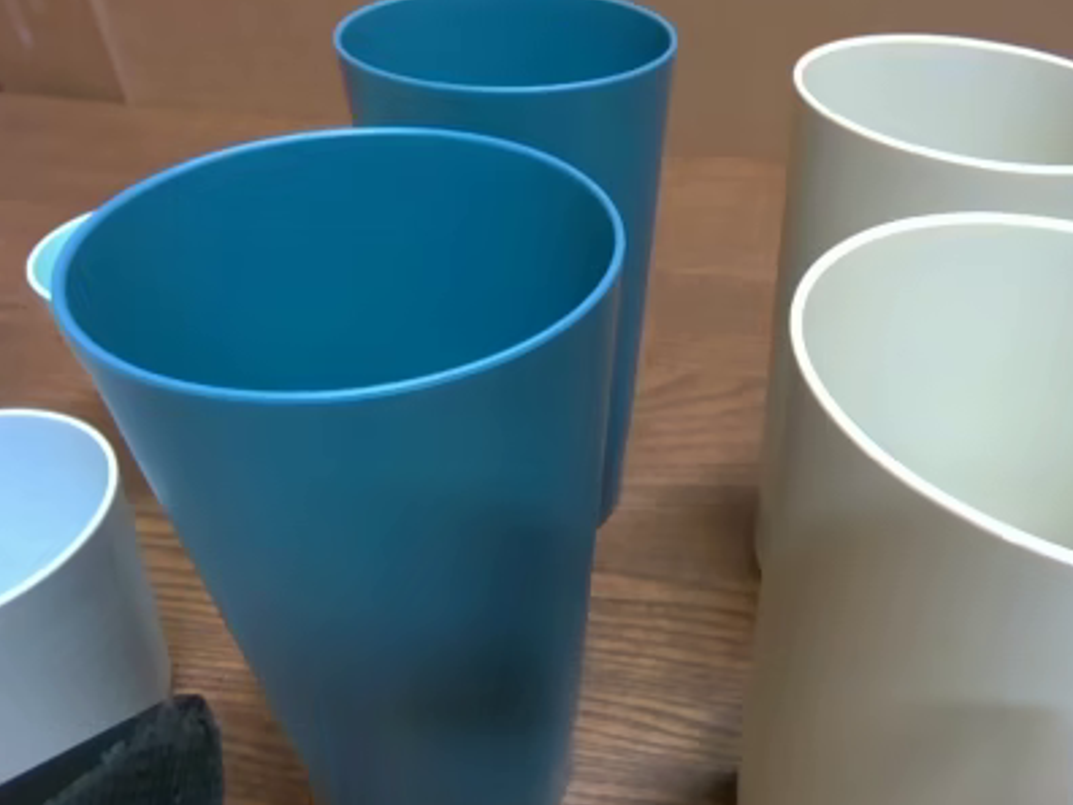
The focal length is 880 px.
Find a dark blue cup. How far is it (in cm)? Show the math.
Location: (334, 296)
Edges: (269, 143), (576, 701)
Size in the image = √((576 - 269)² + (701 - 143)²) = 637 px
True size ≈ 13.5 cm
Distance from the camera = focal length · true size / size in the image = 880 · 13.5 / 637 = 18.6 cm
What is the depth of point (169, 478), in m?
0.128
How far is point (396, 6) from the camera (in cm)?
24.9
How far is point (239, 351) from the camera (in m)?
0.178
